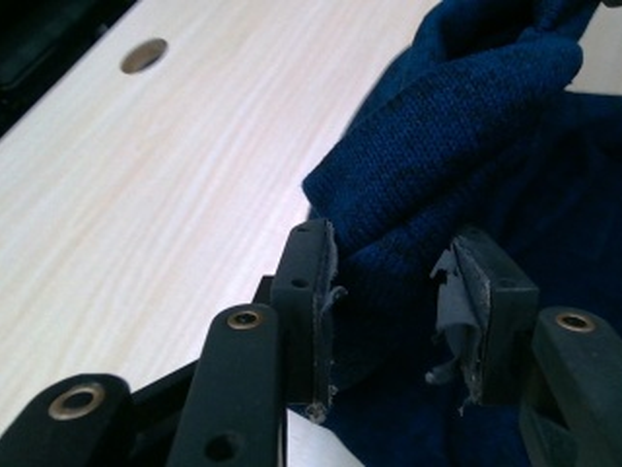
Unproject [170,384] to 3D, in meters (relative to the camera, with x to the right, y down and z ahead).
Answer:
(-0.022, 0.024, 0.068)

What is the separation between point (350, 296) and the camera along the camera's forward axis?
0.369 ft

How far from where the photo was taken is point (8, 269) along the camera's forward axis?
0.31 meters

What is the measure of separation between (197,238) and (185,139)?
9.5cm

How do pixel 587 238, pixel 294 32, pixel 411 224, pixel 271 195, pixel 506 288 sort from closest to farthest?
pixel 506 288, pixel 411 224, pixel 587 238, pixel 271 195, pixel 294 32

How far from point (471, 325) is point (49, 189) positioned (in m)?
0.36

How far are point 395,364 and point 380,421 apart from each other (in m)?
0.02

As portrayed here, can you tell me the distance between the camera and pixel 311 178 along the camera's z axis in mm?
126

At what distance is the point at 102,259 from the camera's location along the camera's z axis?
0.28 meters

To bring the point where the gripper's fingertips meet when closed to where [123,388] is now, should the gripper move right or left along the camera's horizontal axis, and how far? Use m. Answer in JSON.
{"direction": "left", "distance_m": 0.045}

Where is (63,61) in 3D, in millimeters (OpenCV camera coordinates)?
(-618, -431, 1109)

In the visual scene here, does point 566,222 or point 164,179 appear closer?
point 566,222

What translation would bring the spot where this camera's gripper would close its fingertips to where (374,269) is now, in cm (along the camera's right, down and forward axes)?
(-0.4, 0.1, -1.0)

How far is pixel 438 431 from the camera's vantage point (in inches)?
6.15

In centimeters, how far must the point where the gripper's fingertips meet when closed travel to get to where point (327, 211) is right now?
2.3

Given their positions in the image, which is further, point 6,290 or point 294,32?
point 294,32

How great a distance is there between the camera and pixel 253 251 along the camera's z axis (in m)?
0.25

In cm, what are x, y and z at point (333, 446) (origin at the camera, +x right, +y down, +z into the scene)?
(1.0, 9.0, 17.8)

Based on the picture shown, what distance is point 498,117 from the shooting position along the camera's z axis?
0.280ft

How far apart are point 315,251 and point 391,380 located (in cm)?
10.5

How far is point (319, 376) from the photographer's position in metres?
0.08

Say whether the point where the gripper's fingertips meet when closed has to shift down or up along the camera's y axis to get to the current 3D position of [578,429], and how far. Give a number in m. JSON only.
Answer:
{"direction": "down", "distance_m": 0.018}

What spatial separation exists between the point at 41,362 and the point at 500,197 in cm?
27.1

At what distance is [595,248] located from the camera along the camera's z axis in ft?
0.58

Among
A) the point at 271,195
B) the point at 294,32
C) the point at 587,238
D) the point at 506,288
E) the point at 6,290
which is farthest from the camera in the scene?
the point at 294,32

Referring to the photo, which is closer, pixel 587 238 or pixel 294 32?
pixel 587 238

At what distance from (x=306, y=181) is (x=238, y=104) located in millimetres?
216
